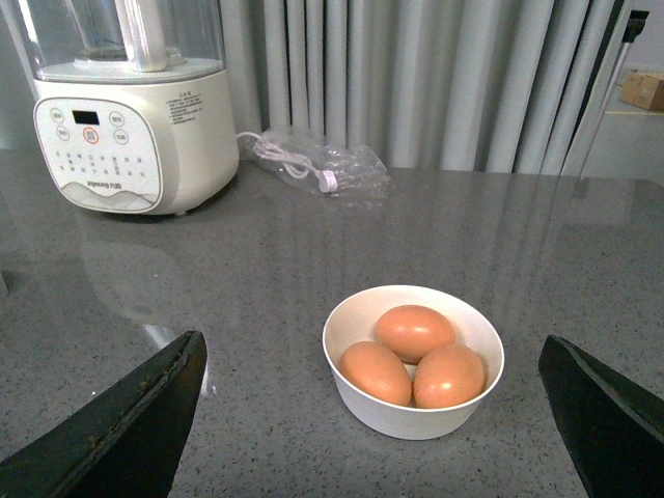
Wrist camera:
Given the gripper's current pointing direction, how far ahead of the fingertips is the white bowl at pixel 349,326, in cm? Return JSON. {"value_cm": 15.9}
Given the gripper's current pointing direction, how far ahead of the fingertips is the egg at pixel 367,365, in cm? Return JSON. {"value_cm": 11.2}
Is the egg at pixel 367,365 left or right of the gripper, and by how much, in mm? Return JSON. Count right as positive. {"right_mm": 13}
